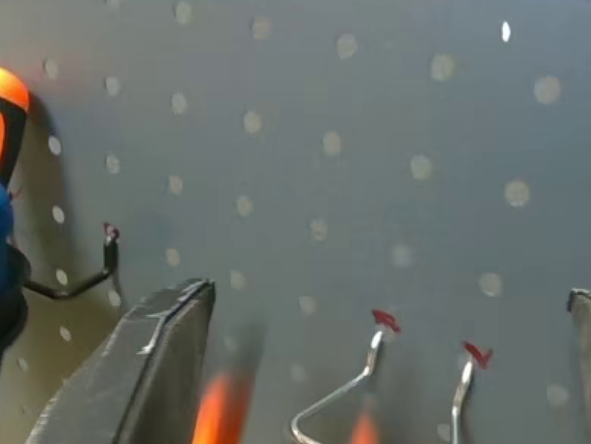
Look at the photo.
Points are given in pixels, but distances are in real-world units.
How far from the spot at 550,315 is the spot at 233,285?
~9.4 centimeters.
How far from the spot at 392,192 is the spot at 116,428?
~9.7 centimeters.
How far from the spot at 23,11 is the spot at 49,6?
~1.2 centimeters.
